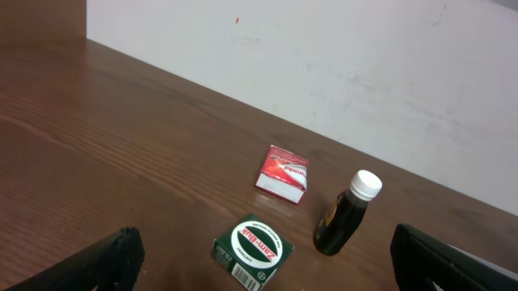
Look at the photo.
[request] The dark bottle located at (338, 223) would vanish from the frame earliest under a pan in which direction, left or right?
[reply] Left.
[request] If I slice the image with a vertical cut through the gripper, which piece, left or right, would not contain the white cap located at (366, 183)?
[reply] Left.
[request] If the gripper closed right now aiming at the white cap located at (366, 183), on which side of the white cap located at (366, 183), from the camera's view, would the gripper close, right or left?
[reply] Left.
